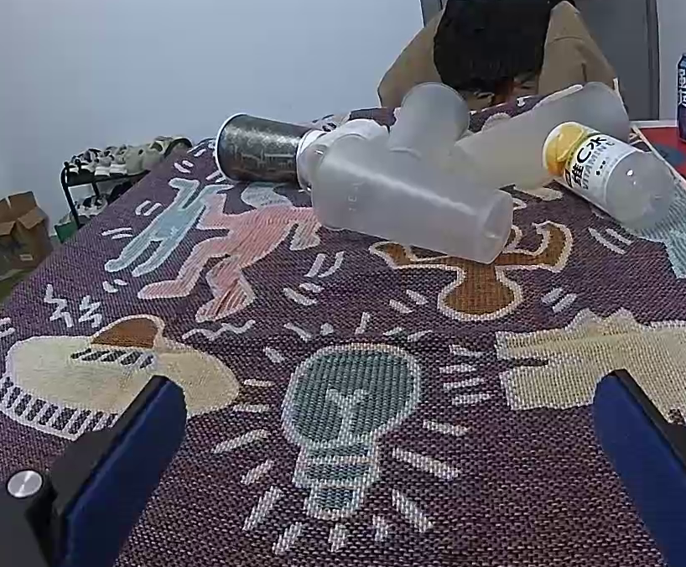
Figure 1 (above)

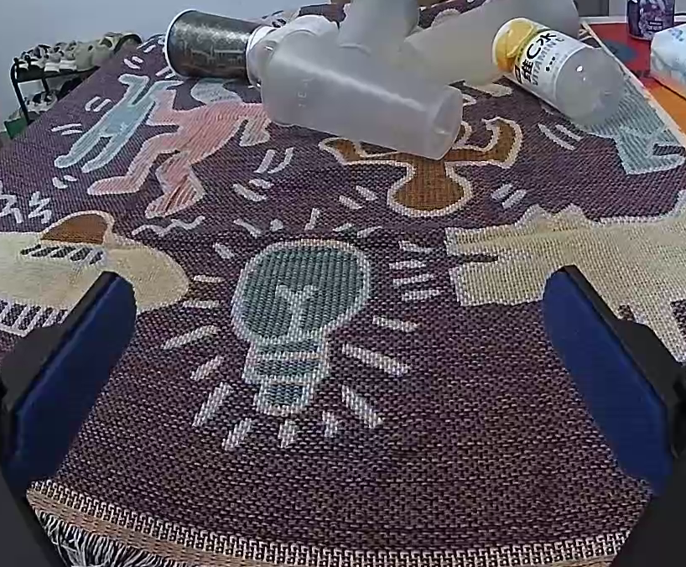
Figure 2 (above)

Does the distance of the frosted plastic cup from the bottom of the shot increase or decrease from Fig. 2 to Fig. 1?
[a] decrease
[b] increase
[a] decrease
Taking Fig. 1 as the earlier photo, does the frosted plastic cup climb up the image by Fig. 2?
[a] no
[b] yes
[b] yes
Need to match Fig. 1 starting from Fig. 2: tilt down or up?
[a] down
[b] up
[b] up
